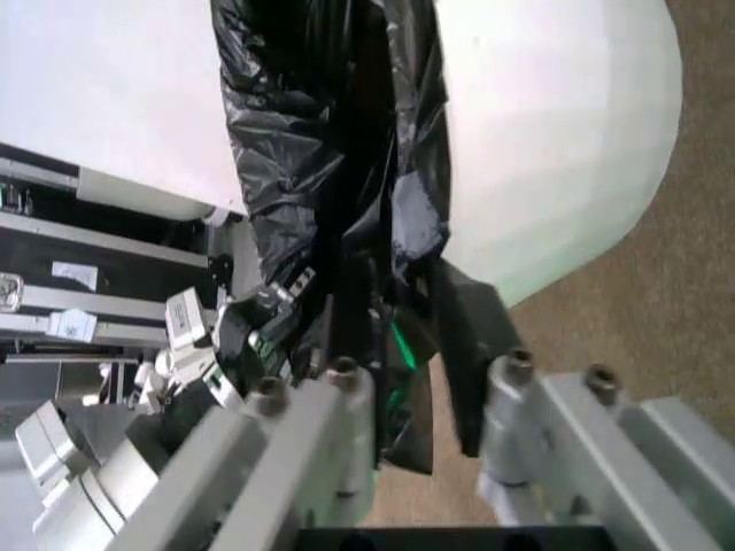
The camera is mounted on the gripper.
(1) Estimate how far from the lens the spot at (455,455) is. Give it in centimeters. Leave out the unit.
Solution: 58.2
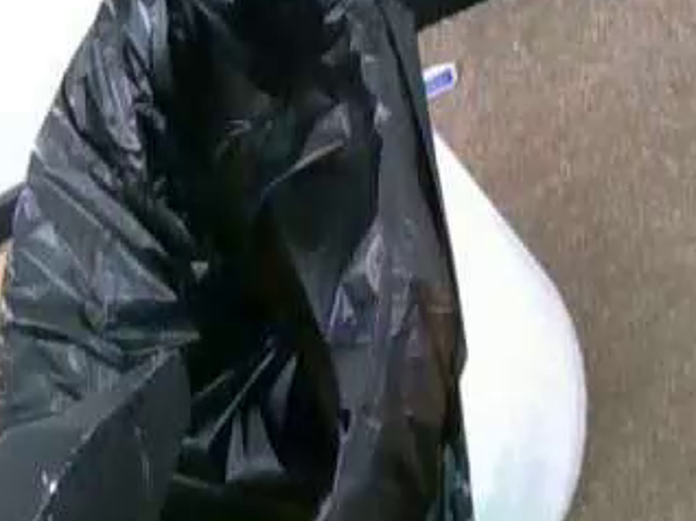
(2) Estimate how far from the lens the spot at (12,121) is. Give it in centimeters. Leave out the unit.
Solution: 70.6
